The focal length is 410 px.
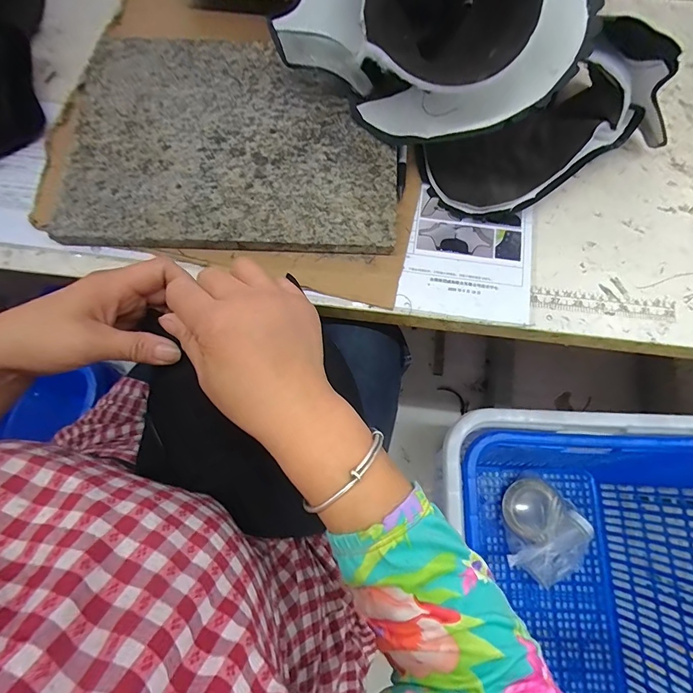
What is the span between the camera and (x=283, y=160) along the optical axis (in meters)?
0.49

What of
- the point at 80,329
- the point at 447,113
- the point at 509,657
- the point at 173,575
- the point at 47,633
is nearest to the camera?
the point at 47,633

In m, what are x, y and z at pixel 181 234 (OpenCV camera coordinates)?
(-0.189, -0.128, 0.466)

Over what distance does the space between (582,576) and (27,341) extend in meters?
1.26

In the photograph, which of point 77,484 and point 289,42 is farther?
point 289,42

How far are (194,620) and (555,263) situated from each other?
485 millimetres

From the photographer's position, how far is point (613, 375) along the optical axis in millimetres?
1148

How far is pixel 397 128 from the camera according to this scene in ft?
1.58

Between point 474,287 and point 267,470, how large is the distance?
0.999 feet

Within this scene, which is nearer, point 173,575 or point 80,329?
point 173,575

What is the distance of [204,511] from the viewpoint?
0.855 ft

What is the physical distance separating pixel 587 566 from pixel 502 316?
3.096 feet

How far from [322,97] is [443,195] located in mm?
203

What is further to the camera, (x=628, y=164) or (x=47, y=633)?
(x=628, y=164)

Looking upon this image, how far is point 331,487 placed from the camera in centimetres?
24.0

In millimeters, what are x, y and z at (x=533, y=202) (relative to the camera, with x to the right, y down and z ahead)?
(221, -170, 481)

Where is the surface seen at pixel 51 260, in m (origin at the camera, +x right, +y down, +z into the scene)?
(-0.355, -0.103, 0.489)

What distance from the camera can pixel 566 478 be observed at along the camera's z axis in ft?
3.66

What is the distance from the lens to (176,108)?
0.52 meters

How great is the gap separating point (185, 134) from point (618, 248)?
548mm

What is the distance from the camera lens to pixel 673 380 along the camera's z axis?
1.13 meters

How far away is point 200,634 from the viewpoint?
19.3 cm

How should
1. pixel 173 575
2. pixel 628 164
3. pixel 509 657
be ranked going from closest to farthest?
pixel 173 575, pixel 509 657, pixel 628 164
